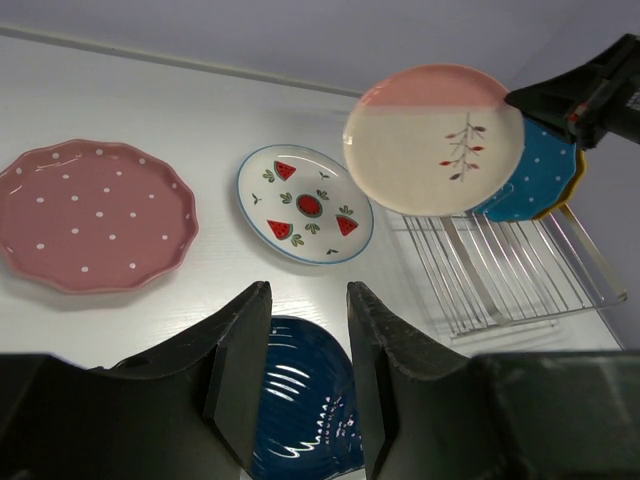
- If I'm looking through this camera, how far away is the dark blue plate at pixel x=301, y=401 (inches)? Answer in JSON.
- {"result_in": 14.8}
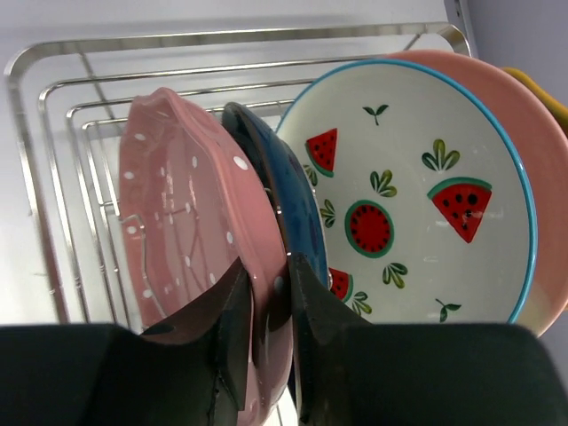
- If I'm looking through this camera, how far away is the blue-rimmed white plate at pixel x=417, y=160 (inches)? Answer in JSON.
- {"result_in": 8.1}
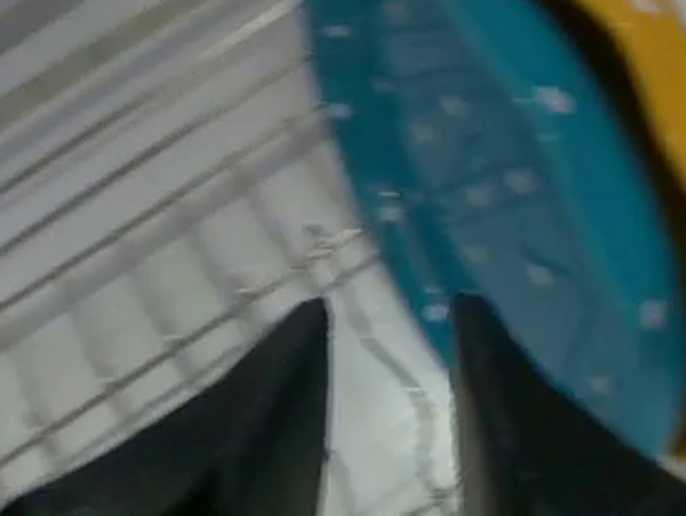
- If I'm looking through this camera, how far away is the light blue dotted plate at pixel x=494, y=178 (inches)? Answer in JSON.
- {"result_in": 12.3}
